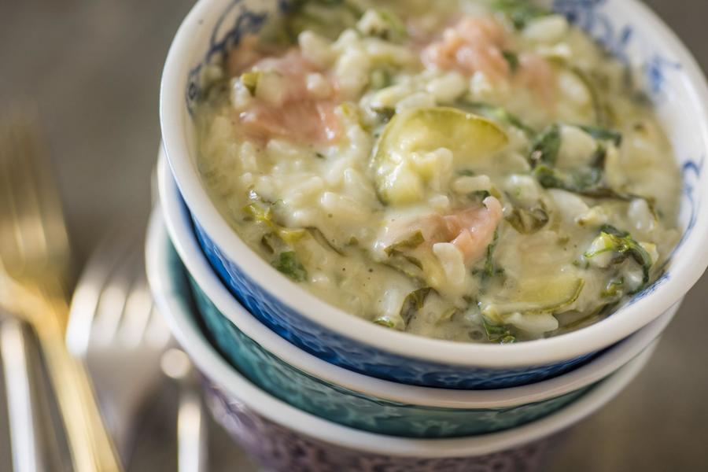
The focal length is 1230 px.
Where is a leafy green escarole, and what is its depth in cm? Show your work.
Position in the image: (576, 176)
Edge pixels: (530, 151), (637, 197)
Apparent size = sqrt((637 - 530)**2 + (197 - 151)**2) = 116 px
Actual size ~ 2.6 cm
Depth = focal length * actual size / apparent size = 1230 * 2.6 / 116 = 27.6 cm
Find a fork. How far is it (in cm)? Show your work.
Position in the image: (119, 332)
Edge pixels: (114, 233), (127, 461)
Apparent size = sqrt((127 - 114)**2 + (461 - 233)**2) = 228 px
Actual size ~ 6.2 cm
Depth = focal length * actual size / apparent size = 1230 * 6.2 / 228 = 33.4 cm
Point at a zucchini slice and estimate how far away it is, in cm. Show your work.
Position in the image: (429, 138)
Edge pixels: (374, 171), (492, 123)
Apparent size = sqrt((492 - 374)**2 + (171 - 123)**2) = 127 px
Actual size ~ 2.7 cm
Depth = focal length * actual size / apparent size = 1230 * 2.7 / 127 = 26.1 cm
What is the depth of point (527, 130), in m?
0.275
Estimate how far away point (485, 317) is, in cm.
24.2
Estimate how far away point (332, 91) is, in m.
0.273
